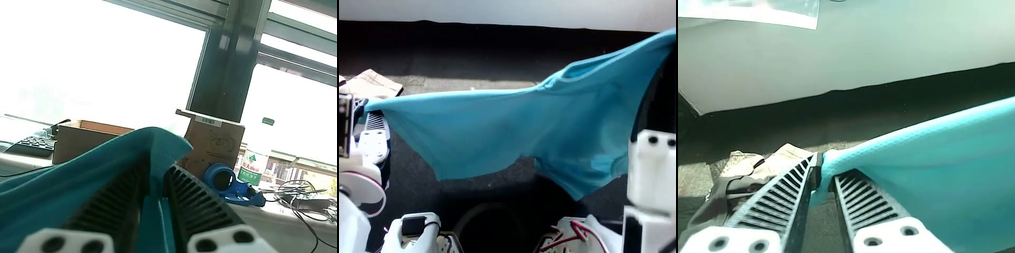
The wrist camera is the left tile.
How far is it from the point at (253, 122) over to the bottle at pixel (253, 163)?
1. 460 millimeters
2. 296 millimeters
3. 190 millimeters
2
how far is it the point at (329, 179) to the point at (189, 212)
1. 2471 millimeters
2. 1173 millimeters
2
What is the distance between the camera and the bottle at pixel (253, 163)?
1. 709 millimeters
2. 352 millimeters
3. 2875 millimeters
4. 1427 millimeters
1
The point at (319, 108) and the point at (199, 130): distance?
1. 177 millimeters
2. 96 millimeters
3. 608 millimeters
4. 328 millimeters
3
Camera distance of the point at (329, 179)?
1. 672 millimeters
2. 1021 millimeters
2
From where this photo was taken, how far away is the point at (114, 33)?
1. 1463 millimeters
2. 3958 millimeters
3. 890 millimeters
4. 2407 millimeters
3
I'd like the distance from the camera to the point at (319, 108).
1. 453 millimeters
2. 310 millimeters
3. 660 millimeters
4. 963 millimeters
4
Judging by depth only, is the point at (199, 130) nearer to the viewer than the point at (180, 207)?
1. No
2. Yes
1
